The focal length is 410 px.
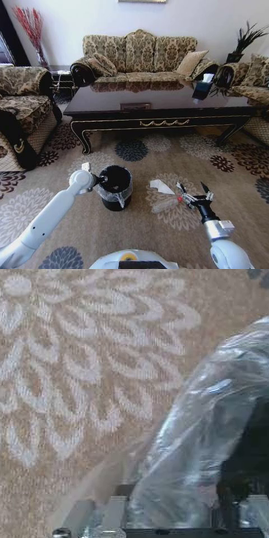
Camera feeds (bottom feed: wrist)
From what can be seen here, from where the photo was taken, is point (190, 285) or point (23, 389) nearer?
point (23, 389)

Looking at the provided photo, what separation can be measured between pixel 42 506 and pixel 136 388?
16.5cm

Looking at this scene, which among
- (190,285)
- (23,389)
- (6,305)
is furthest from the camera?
(190,285)

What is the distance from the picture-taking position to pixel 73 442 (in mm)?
433

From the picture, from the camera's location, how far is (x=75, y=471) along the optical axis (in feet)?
1.383

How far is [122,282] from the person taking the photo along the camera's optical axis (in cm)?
53.0

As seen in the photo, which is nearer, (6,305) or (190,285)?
(6,305)

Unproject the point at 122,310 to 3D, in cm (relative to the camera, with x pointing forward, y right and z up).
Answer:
(51.3, -1.4, 11.7)

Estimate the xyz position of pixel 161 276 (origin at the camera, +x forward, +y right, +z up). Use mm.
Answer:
(547, 38, 172)

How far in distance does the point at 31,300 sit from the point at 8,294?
2.7 cm

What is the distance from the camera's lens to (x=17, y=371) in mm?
452

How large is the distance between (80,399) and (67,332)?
88 mm

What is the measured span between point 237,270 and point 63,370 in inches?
11.95

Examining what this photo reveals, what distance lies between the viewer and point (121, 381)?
0.473 metres

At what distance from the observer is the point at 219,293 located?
1.830 ft

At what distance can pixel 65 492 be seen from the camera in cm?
41.2

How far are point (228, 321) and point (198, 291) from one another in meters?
0.060

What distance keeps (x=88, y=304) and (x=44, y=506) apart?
0.248m

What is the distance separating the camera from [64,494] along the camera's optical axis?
16.16 inches

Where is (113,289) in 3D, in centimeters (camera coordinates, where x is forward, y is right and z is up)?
(52.3, -2.6, 14.7)

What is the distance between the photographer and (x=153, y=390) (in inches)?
18.78

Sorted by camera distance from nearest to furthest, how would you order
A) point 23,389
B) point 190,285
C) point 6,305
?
point 23,389, point 6,305, point 190,285

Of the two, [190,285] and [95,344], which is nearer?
[95,344]
